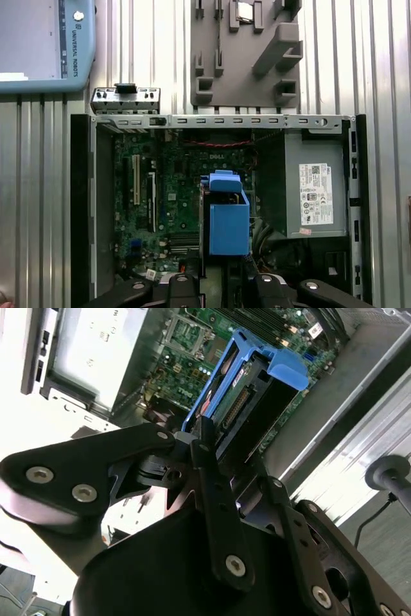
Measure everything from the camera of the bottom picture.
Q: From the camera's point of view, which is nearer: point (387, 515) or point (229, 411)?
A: Point (229, 411)
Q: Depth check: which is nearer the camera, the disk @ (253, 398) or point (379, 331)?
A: The disk @ (253, 398)
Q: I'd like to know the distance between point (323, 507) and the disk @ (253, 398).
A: About 20.3 inches
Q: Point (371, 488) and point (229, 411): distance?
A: About 20.8 inches
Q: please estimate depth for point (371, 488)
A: About 20.9 inches
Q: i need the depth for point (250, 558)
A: About 2.7 inches
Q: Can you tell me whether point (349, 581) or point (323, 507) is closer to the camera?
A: Point (349, 581)
